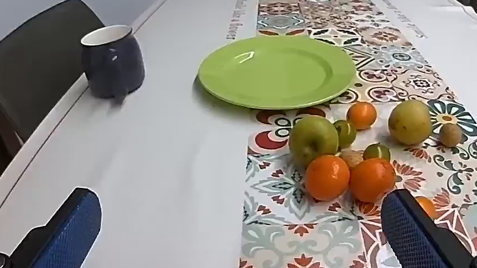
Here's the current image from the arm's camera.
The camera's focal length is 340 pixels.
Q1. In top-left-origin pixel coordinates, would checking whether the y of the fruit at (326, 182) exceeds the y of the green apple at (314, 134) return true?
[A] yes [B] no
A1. [A]

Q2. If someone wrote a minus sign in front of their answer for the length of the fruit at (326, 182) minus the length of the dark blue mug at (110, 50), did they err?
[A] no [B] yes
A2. [A]

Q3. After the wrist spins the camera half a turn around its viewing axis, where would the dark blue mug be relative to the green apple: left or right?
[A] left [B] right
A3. [B]

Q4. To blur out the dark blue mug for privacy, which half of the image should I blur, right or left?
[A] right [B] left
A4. [B]

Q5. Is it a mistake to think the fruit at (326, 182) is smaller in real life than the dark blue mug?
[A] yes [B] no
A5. [B]

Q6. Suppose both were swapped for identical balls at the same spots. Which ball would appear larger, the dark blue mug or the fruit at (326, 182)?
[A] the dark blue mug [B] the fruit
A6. [B]

